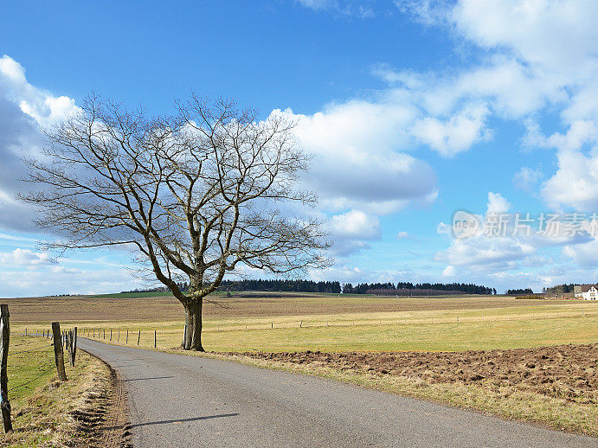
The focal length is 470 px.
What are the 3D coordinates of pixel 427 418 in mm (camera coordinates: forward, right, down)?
(8454, 2317, 3522)

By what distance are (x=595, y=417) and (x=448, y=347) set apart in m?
26.1

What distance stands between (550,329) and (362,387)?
4077 centimetres

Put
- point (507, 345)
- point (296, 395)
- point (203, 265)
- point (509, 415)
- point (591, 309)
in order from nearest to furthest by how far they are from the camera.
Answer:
point (509, 415) < point (296, 395) < point (203, 265) < point (507, 345) < point (591, 309)

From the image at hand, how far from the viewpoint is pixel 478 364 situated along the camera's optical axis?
17520mm

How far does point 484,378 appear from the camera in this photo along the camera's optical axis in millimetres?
13550

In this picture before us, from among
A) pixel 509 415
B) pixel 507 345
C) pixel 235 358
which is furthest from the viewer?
pixel 507 345

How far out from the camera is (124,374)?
17302 millimetres

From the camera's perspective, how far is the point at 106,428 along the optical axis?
334 inches

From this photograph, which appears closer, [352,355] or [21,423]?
[21,423]

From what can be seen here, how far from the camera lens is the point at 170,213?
97.2 ft

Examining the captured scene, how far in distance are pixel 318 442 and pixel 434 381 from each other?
671 centimetres

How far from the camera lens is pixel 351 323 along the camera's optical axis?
68.1 m

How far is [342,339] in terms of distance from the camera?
4612 centimetres

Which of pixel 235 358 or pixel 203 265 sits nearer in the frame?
pixel 235 358

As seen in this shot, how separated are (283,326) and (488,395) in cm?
6007

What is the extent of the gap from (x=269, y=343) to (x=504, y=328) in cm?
2657

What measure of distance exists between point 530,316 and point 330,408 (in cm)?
6655

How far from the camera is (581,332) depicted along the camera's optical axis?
40.8 metres

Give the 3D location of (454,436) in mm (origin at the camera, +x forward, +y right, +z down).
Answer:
(7274, 2425, 3313)

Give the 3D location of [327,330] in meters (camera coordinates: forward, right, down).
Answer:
(57.72, 3.52, 13.24)

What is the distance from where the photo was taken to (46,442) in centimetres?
727
